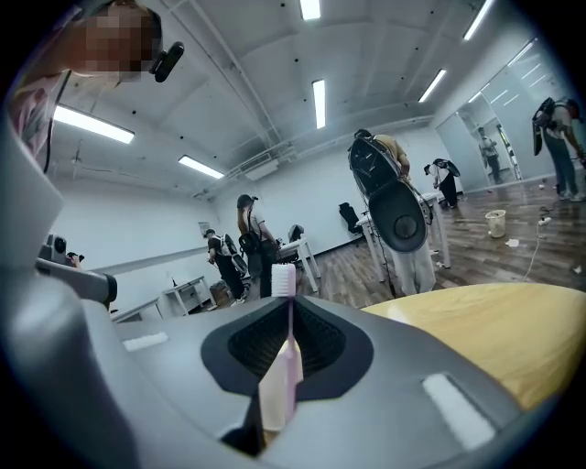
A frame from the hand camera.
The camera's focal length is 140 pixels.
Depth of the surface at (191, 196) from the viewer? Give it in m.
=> 3.59 meters
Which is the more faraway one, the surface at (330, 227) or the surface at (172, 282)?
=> the surface at (330, 227)
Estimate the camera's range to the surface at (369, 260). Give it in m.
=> 2.15 meters
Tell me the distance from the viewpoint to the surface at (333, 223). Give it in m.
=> 3.70 meters
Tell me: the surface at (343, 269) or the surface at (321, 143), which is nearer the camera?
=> the surface at (343, 269)
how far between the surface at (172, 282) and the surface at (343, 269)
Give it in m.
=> 3.38 meters
